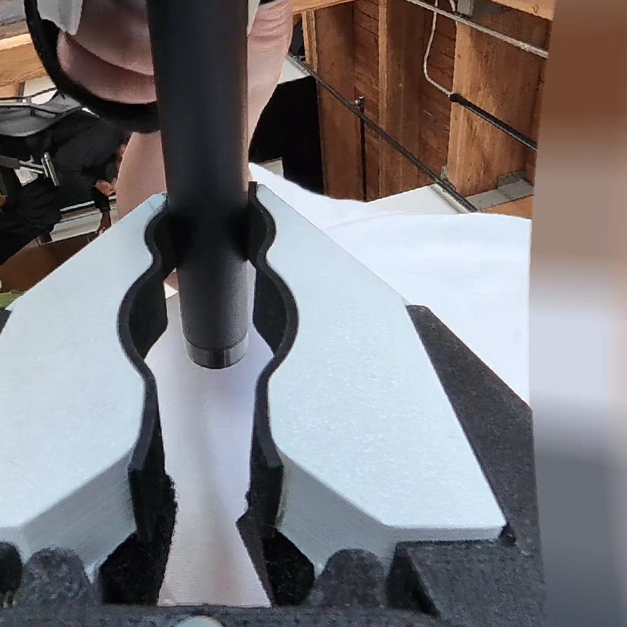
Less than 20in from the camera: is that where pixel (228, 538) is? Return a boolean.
true
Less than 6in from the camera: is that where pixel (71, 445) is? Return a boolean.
true
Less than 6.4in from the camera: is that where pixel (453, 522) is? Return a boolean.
true
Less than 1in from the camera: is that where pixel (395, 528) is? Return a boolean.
false
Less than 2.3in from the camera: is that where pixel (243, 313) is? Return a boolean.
false
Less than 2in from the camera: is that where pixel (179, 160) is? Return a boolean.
false
